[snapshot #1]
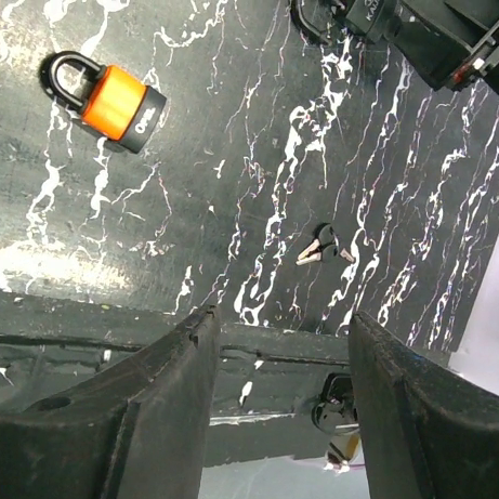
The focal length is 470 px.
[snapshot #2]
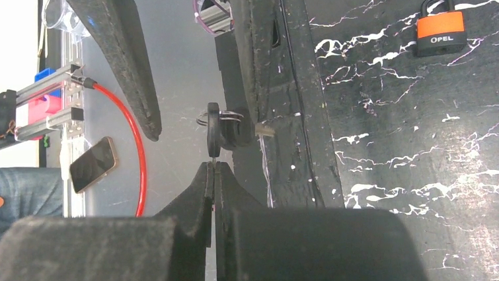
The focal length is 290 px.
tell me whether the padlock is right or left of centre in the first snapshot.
left
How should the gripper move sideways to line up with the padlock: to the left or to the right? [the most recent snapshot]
right
